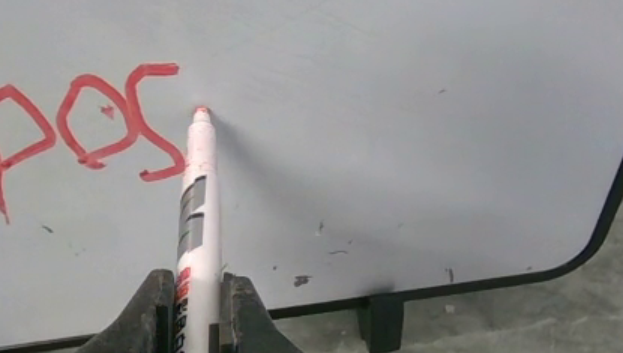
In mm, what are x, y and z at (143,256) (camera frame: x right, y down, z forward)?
(-59, 28, 220)

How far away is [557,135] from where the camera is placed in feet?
0.731

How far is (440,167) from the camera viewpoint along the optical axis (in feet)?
0.727

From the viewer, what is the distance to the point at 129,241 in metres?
0.215

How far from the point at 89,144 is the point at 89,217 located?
0.093 ft

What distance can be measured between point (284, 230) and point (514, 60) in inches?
3.53

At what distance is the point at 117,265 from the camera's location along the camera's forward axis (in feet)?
0.724

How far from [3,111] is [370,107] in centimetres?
10.7

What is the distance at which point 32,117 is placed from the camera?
0.590 ft

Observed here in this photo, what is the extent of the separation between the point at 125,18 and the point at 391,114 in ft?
0.276

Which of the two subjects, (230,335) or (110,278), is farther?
(110,278)

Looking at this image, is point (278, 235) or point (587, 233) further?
point (587, 233)

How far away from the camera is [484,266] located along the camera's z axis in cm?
25.7

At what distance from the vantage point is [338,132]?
0.671 feet

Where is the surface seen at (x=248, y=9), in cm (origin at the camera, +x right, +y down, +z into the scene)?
(-1.7, -4.4, 17.4)

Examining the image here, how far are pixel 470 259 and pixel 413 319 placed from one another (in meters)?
0.048

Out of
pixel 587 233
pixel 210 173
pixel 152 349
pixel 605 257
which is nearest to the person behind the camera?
pixel 152 349

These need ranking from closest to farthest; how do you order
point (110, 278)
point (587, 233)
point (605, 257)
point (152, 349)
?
1. point (152, 349)
2. point (110, 278)
3. point (587, 233)
4. point (605, 257)

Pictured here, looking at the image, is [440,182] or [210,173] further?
[440,182]

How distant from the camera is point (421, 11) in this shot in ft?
0.606

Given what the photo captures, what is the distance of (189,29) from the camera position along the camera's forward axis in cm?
17.4

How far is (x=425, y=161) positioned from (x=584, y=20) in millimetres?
60

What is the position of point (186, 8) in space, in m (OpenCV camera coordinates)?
(-0.033, -0.044, 0.170)
